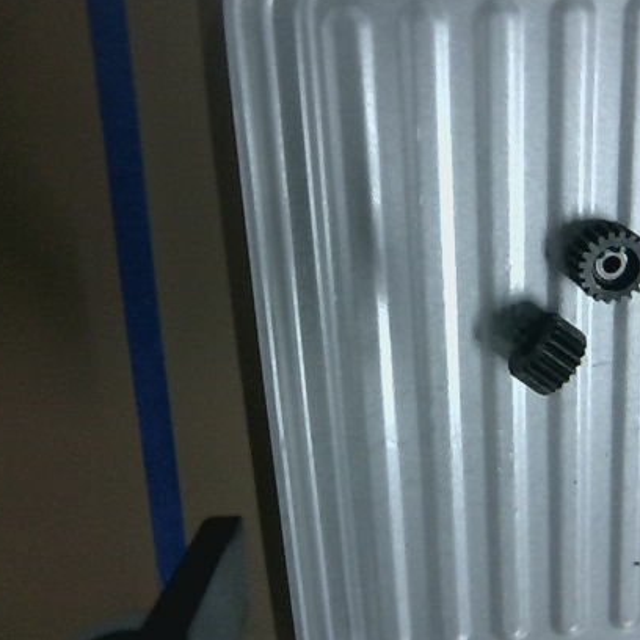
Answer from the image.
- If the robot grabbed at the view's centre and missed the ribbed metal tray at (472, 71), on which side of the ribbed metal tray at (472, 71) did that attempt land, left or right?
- left
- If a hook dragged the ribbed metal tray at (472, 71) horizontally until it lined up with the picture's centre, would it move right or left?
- left
